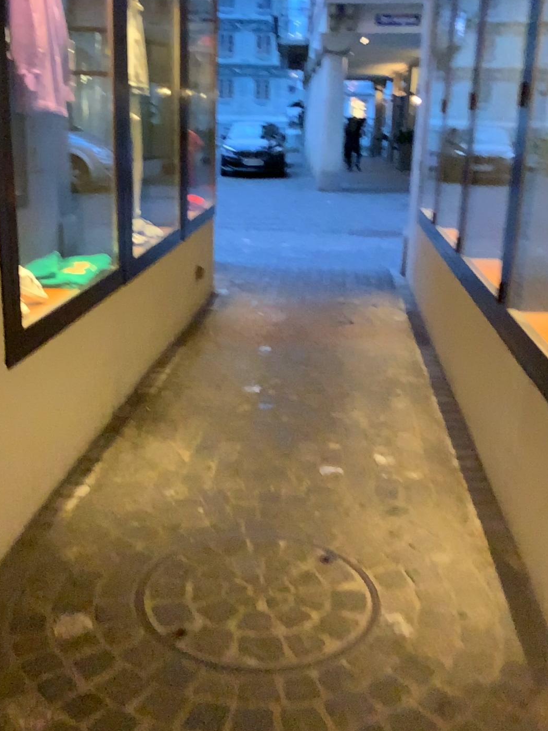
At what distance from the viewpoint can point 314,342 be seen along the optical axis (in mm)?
4662

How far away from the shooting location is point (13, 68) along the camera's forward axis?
9.58 feet

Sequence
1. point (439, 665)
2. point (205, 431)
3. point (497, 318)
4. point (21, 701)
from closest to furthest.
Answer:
point (21, 701), point (439, 665), point (497, 318), point (205, 431)

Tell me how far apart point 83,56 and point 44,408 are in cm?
152

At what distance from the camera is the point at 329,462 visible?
10.3 ft

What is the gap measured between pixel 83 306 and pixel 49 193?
23.3 inches

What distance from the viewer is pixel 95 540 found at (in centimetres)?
252

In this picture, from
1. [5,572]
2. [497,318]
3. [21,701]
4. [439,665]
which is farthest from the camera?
[497,318]

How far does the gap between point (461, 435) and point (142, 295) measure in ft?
5.41

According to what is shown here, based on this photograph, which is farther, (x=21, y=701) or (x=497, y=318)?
(x=497, y=318)

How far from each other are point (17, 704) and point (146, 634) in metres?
0.36

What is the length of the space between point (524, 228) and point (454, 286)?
613 millimetres

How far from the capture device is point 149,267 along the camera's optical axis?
4.09 metres

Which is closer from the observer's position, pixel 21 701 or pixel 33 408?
pixel 21 701

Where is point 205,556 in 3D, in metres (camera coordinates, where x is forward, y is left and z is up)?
(2.45, 0.20, -0.56)

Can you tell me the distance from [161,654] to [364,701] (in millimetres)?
494

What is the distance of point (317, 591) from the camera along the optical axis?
2288mm

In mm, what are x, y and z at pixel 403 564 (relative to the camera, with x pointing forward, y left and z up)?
(2439, -379, -581)

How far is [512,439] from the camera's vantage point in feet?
8.10

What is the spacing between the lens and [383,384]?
3992 mm

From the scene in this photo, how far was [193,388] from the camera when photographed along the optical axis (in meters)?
3.94

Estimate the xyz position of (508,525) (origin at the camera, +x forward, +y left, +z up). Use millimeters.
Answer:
(2533, -714, -484)

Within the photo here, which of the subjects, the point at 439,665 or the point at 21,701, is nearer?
the point at 21,701
